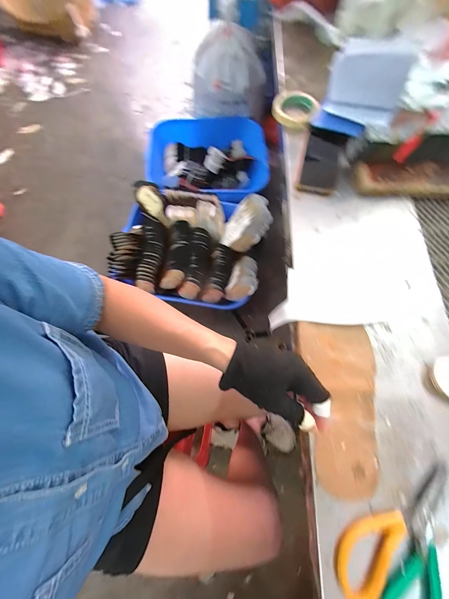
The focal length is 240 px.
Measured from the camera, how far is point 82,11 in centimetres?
158.3

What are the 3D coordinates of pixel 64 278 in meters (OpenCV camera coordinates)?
(-0.160, -0.021, 0.236)

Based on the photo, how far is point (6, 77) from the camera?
5.187 feet

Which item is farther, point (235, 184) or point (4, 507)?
point (235, 184)

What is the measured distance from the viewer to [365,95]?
18.66 inches

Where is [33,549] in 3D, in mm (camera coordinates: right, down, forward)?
(-128, 167, 157)

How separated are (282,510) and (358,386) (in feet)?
2.638

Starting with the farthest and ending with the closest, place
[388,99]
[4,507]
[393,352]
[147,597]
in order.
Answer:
[147,597] > [388,99] > [393,352] > [4,507]

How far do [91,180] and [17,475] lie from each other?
1685 mm

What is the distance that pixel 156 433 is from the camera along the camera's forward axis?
382 mm

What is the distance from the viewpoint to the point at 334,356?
0.342m

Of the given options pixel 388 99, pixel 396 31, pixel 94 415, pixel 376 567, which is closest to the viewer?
pixel 94 415

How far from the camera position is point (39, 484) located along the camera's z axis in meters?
0.170

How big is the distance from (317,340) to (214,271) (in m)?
0.620

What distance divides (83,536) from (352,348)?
359 millimetres

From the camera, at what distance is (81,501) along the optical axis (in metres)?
0.199

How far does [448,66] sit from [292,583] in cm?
148.3

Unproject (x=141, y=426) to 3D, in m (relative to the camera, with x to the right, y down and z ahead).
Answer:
(-0.126, 0.194, 0.359)

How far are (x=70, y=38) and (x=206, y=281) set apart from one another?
2348 mm

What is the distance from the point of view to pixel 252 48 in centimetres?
105.2

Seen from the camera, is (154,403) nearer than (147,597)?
Yes

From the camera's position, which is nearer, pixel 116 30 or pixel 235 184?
pixel 235 184

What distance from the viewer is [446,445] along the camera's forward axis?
307mm
